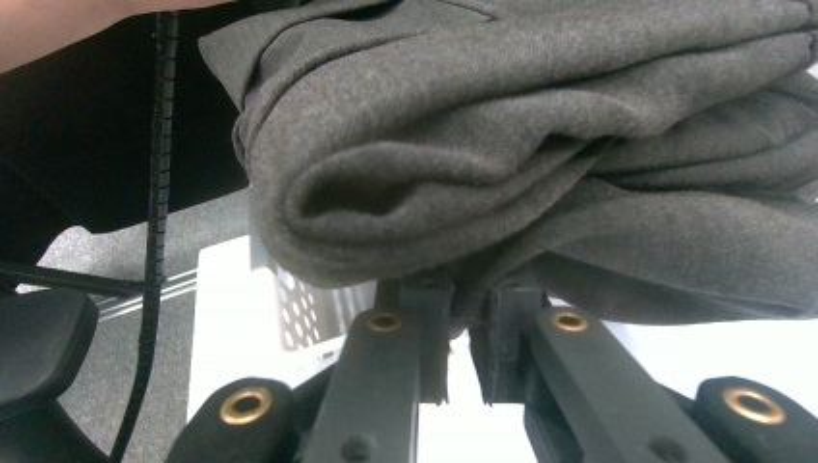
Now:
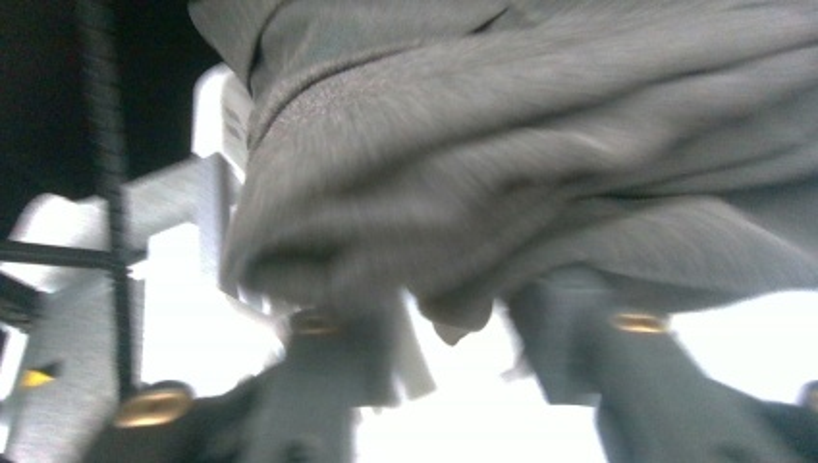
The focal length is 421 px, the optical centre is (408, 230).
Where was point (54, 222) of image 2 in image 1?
[71, 252]
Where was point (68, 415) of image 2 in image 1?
hidden
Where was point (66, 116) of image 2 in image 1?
[101, 156]
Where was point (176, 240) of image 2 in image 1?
[217, 252]
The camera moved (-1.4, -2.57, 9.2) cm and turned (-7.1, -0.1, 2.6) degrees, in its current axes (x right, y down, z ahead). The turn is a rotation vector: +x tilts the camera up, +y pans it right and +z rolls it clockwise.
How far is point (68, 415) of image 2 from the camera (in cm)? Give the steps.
Same point in image 1: hidden, so can't triangulate
Estimated depth ≈ 100.2 cm
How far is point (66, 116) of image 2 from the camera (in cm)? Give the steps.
Same point in image 1: (101, 156)
Lens distortion: small
Without the rotation = (101, 156) rotated by (7.1, 0.1, -2.6) degrees = (89, 115)
Disparity in x = 89 − 66 = 23 px
Pixels from centre = 89 − 408 = -319 px
Depth = (focal length × move right − pixels from centre × move ahead) ÷ disparity = (421 × (-1.4) − (-319) × 9.2) ÷ 23 = (-589.4 − (-2934.8)) ÷ 23 = 2345.4 ÷ 23 = 102.0 cm
